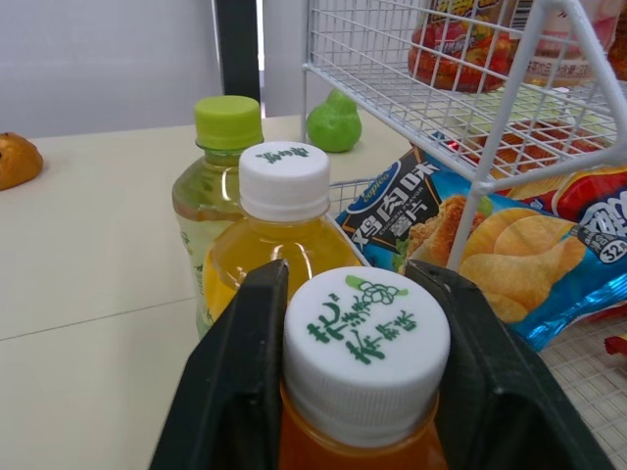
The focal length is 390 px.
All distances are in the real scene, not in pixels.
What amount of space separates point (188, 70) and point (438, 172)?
562 mm

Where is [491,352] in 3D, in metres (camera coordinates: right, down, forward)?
(0.029, 0.019, 0.063)

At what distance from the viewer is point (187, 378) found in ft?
0.201

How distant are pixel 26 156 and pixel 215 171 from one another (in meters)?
0.383

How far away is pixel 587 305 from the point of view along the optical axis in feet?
0.584

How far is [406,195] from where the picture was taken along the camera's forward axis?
0.242 metres

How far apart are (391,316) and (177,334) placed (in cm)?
23.3

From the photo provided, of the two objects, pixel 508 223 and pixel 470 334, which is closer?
pixel 470 334

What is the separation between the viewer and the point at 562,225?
186mm

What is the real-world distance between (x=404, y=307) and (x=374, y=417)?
21 millimetres

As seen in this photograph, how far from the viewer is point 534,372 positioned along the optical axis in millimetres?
60

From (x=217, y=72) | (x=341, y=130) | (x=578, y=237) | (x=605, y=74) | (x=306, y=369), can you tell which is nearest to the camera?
(x=306, y=369)

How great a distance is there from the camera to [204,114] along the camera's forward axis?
16.3 centimetres

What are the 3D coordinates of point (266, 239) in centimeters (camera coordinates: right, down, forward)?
(-1.5, 0.1, 11.8)

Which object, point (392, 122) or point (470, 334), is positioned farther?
point (392, 122)

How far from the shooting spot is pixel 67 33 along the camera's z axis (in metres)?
0.561

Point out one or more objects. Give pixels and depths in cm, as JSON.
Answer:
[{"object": "white cap", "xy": [364, 338], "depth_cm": 6.9}]

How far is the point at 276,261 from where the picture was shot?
94 mm
